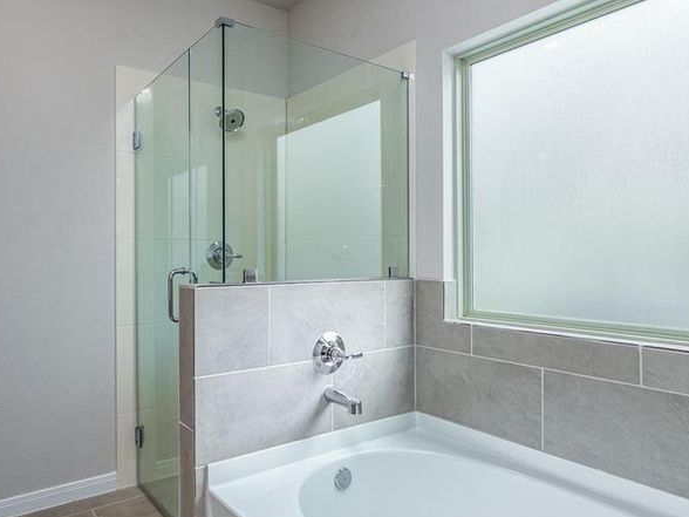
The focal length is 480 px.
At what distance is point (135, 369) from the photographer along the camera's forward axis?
7.70 feet

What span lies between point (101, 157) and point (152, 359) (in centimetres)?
102

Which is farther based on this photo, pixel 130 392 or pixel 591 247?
pixel 130 392

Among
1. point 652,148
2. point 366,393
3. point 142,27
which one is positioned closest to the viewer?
point 652,148

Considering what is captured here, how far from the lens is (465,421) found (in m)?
1.97

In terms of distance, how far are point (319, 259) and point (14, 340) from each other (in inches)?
56.2

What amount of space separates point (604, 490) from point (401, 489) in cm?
65

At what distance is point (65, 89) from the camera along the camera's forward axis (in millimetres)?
2142

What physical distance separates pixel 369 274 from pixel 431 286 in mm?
270

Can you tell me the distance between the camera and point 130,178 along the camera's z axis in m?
2.32

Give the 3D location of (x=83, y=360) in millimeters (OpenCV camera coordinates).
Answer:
(-1261, 492, 2190)

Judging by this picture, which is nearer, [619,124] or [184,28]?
[619,124]

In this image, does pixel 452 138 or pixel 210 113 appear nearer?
pixel 210 113

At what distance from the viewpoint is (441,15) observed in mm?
2079

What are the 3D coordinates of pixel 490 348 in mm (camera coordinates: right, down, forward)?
(538, 340, 1894)

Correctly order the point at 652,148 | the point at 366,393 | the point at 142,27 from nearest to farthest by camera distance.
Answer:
the point at 652,148 → the point at 366,393 → the point at 142,27

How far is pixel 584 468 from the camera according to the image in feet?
5.41

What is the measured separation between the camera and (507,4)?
1861mm

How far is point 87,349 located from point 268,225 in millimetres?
1178

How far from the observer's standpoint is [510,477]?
1.70m

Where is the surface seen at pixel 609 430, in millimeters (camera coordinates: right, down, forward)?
(806, 531, 1596)

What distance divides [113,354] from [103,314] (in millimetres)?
208

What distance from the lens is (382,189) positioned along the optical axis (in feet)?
7.16
